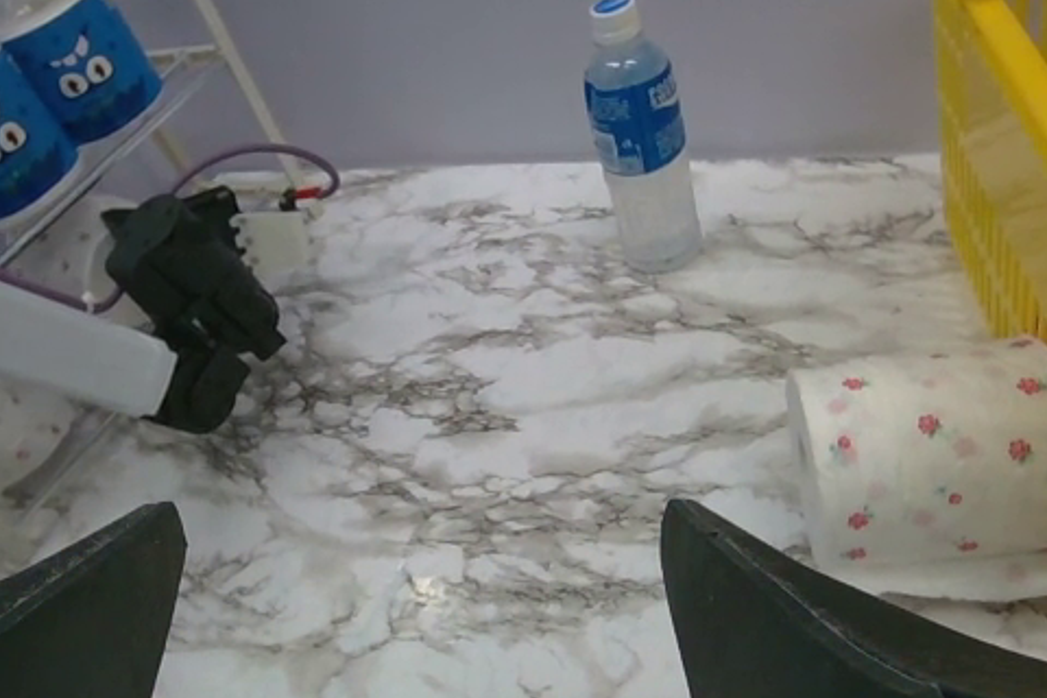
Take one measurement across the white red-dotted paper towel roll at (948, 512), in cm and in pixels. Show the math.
Actual size: about 12.0 cm
Opposite edges: (929, 357), (960, 599)
Size in the image = sqrt((960 - 929)^2 + (599 - 357)^2) = 244 px
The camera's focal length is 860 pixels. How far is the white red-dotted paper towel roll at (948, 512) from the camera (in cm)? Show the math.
Distance = focal length * actual size / size in the image = 860 * 12.0 / 244 = 42.3 cm
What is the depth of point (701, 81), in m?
0.719
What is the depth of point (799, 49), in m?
0.665
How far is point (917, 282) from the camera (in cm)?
59.3
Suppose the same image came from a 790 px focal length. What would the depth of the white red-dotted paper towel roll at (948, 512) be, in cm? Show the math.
Distance = focal length * actual size / size in the image = 790 * 12.0 / 244 = 38.9 cm
